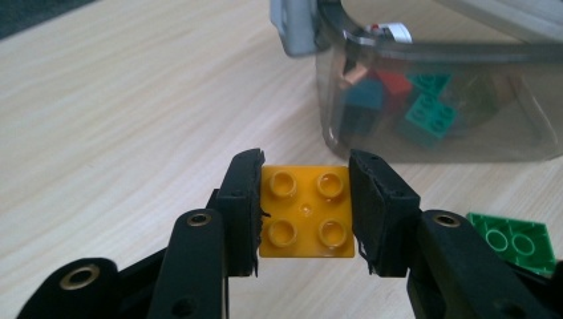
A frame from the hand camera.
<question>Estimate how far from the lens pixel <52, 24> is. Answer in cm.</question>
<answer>31.6 cm</answer>
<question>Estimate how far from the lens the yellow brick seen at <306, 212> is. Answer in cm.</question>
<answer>9.8 cm</answer>
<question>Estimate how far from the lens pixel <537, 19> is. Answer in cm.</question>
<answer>30.4 cm</answer>
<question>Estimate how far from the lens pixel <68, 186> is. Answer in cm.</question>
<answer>22.5 cm</answer>
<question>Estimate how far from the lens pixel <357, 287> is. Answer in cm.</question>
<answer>19.1 cm</answer>
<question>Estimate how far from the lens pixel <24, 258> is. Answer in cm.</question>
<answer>20.0 cm</answer>
